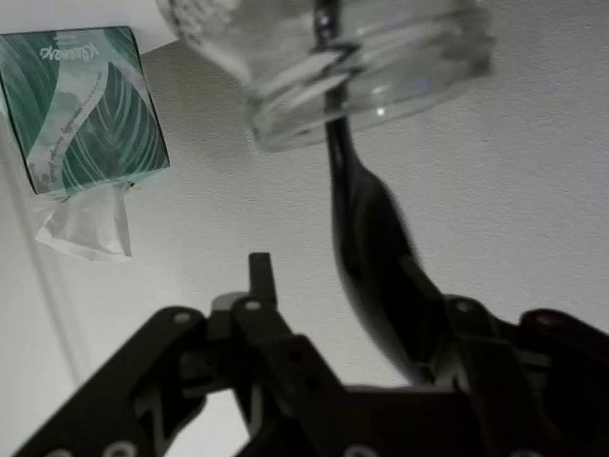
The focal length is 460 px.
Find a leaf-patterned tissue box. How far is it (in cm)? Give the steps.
Position in the image: (83, 118)
Edges: (63, 30), (99, 183)
Size in pixels = sqrt((99 - 63)^2 + (183 - 30)^2) = 157 px
Physical size ≈ 12.5 cm
Depth = focal length * physical size / size in pixels = 460 * 12.5 / 157 = 36.6 cm
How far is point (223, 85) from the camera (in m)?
0.659
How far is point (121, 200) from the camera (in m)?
0.419
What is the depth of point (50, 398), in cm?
78.6
